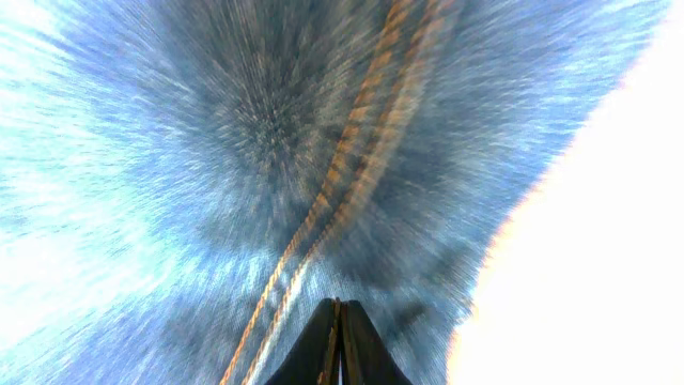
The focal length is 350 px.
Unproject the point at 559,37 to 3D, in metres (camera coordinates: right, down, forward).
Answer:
(0.068, -0.047, 0.106)

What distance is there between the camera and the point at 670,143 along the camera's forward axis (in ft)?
0.40

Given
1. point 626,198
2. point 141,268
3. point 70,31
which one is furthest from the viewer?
point 626,198

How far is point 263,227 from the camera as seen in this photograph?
11.0 cm

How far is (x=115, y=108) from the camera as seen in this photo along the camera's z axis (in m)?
0.09

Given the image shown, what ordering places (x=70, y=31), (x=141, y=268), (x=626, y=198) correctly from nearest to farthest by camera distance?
(x=70, y=31) → (x=141, y=268) → (x=626, y=198)

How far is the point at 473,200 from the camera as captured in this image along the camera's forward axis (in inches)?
4.83

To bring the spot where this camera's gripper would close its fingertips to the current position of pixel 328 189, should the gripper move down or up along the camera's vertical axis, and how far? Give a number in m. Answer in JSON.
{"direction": "up", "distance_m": 0.035}

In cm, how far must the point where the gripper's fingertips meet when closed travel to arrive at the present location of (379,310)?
3.0

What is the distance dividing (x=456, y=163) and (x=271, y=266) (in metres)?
0.07

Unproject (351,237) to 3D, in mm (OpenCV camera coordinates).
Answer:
(4, 15, 114)

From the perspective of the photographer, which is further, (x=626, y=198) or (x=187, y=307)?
(x=626, y=198)

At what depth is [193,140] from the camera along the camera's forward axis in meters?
0.10

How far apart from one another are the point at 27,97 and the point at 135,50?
0.090 ft

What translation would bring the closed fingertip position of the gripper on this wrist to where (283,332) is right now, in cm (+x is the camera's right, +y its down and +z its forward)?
(-1.8, 1.1, 1.8)

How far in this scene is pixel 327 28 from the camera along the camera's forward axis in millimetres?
96

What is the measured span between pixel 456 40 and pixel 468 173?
4.3cm

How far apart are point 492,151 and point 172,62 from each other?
10.1 cm

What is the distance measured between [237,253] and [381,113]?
0.06m

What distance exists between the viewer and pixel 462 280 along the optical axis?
0.13m

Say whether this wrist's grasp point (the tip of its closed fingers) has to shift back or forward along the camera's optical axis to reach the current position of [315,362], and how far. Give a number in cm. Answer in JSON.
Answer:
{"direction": "back", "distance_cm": 3.5}

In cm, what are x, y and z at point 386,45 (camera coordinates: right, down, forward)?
(1.4, -4.2, 10.0)

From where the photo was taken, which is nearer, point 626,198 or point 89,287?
point 89,287

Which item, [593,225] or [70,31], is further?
[593,225]

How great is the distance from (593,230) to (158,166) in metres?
0.16

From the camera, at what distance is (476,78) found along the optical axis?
10.7cm

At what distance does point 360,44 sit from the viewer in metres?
0.10
